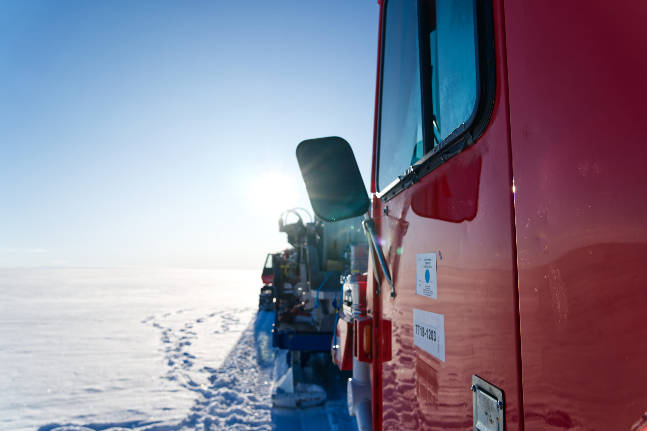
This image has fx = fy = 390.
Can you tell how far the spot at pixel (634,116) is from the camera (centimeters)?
Roughly 53.7 cm from the viewpoint.
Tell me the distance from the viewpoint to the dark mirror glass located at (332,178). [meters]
Approximately 1.234 m.
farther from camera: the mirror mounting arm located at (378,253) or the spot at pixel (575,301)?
Looks like the mirror mounting arm located at (378,253).
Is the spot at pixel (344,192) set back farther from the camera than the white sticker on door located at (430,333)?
yes
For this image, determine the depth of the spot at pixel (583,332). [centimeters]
Its depth is about 58.1 cm.
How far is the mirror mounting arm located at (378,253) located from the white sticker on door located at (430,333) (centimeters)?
Estimated: 36.6 cm.
